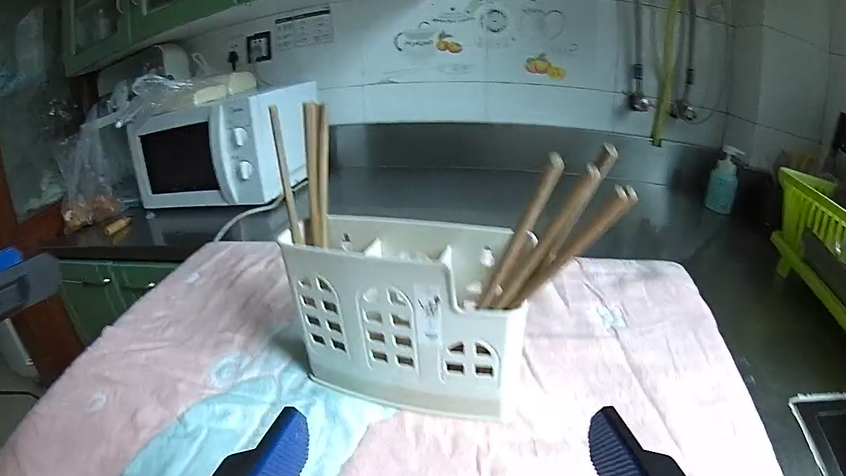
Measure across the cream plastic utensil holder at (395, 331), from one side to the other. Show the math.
Real span ≈ 15.7 cm
Opposite edges: (390, 404), (407, 220)
Span in pixels = √((407 − 390)² + (404 − 220)²) = 185 px
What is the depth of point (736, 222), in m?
0.793
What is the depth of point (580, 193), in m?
0.196
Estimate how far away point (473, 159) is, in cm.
106.6
